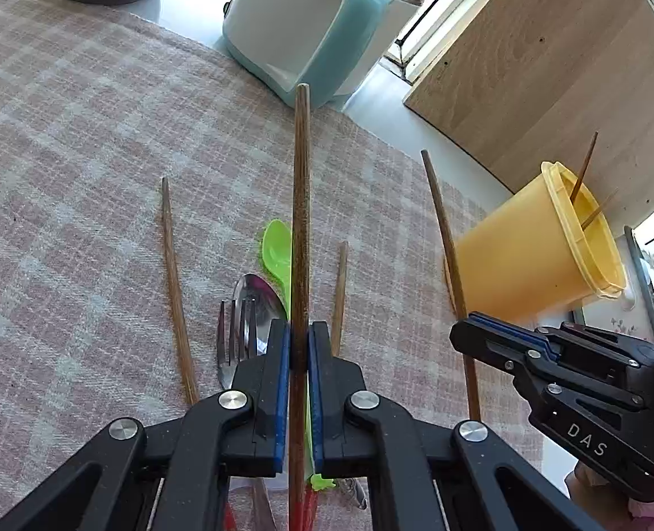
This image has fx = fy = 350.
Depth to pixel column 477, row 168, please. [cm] 48.1 centimetres
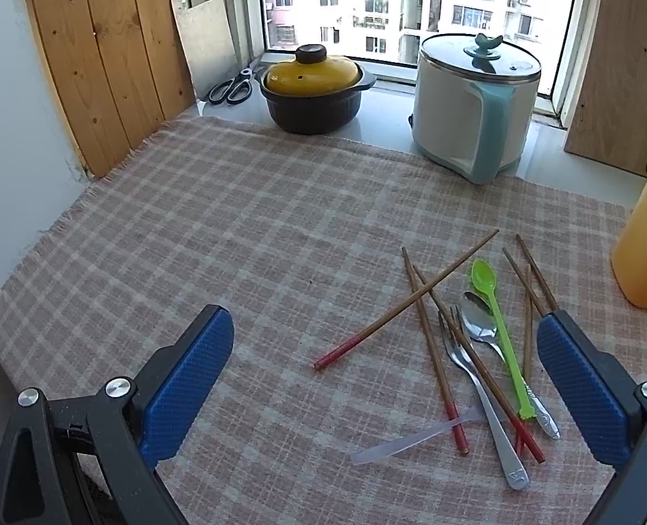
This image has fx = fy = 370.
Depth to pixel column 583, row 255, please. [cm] 35.4 centimetres
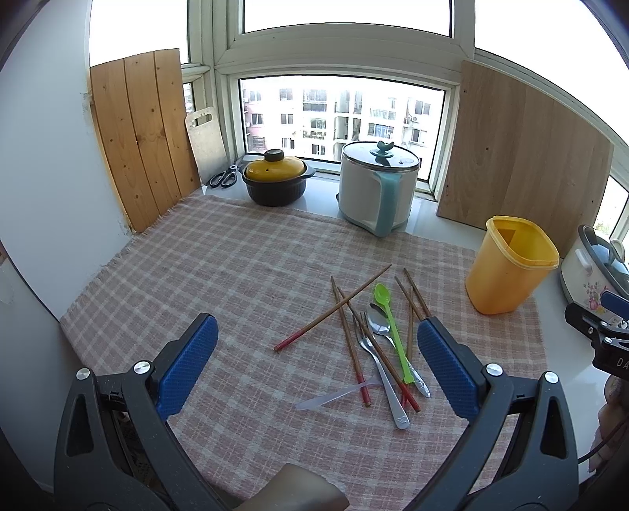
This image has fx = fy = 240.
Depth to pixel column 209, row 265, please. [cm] 43.1 centimetres
